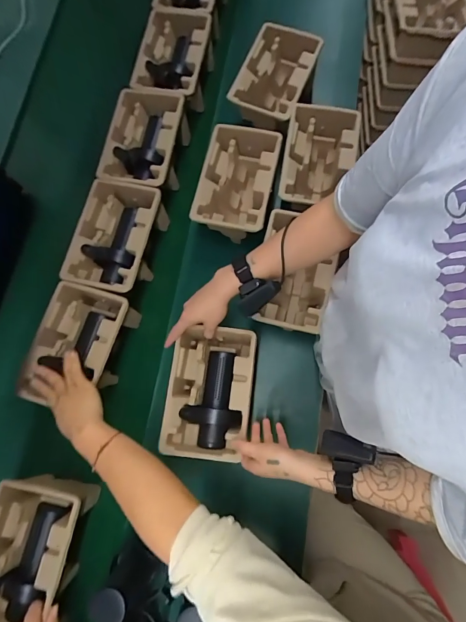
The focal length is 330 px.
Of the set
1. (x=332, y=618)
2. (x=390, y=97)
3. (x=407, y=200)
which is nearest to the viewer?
(x=407, y=200)

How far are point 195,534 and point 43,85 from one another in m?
1.773

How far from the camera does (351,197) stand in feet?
1.195

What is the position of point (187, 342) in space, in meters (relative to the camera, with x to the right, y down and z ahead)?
(-0.086, 0.067, 0.683)

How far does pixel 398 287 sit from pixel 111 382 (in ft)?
2.013

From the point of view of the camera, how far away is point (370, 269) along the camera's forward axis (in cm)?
27.6

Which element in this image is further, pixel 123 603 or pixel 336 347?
pixel 123 603

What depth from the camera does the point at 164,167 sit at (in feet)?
2.321

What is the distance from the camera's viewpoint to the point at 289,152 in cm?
66.4

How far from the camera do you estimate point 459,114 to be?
203 mm

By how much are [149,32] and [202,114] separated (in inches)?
7.26

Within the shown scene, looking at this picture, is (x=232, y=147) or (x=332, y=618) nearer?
(x=332, y=618)

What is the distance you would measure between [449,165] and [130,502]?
530 mm

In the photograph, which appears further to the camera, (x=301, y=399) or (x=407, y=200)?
(x=301, y=399)

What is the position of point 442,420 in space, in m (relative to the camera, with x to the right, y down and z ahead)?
(0.150, 0.078, 0.215)

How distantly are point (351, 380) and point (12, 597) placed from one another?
0.649m

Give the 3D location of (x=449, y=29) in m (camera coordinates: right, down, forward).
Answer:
(0.384, -0.493, 0.552)

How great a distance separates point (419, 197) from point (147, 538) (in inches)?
20.24

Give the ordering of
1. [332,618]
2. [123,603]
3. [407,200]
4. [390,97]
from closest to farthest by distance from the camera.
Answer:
[407,200] → [332,618] → [123,603] → [390,97]

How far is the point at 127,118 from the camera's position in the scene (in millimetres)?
760

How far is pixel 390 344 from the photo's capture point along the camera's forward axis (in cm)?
26.5

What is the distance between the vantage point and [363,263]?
288mm

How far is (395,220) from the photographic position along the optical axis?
265 mm
